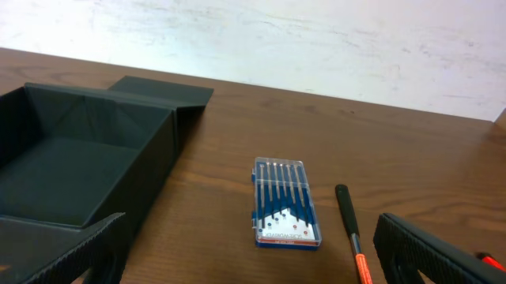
**Question:** Compared with the jaws, is the screwdriver at 349,217 on the left or the right?
**Answer:** Right.

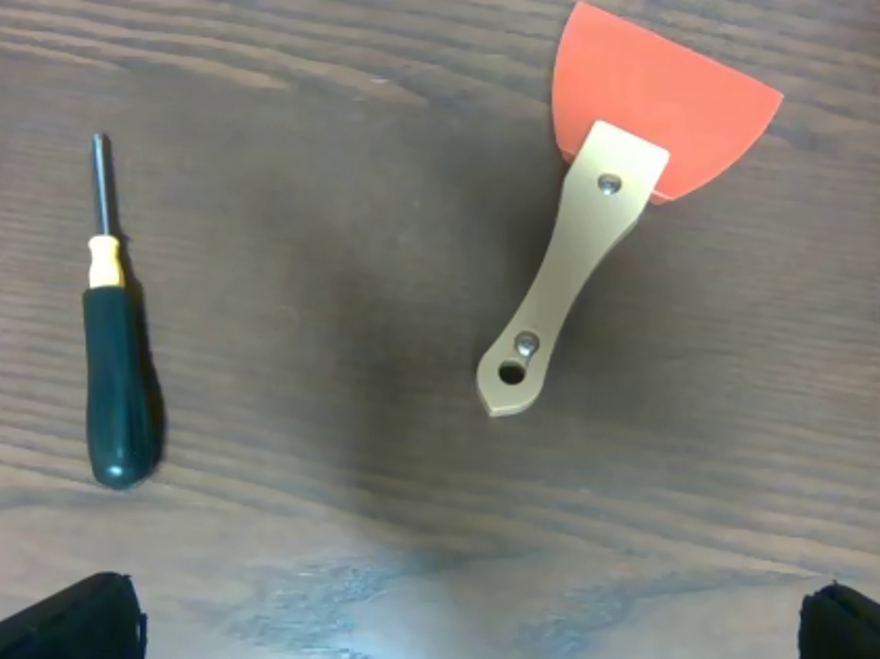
**Question:** Compared with the jaws, is the screwdriver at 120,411 on the left or the right?
**Answer:** Left.

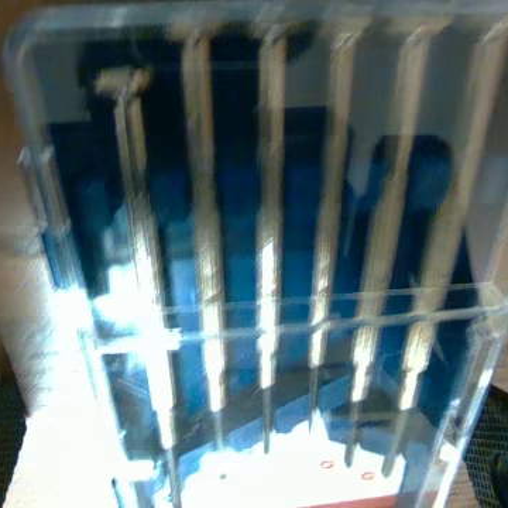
**Question:** Compared with the jaws, is the screwdriver at 122,82 on the left or the right?
**Answer:** Left.

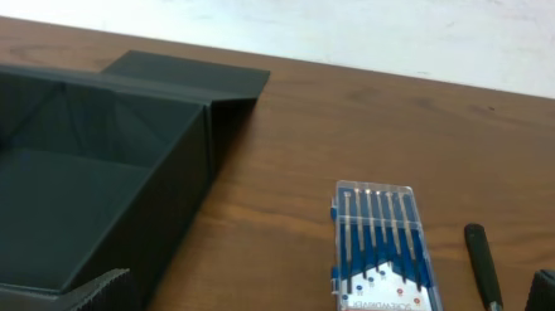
**Question:** Compared with the jaws, is the screwdriver at 474,231 on the left or the right?
**Answer:** Right.

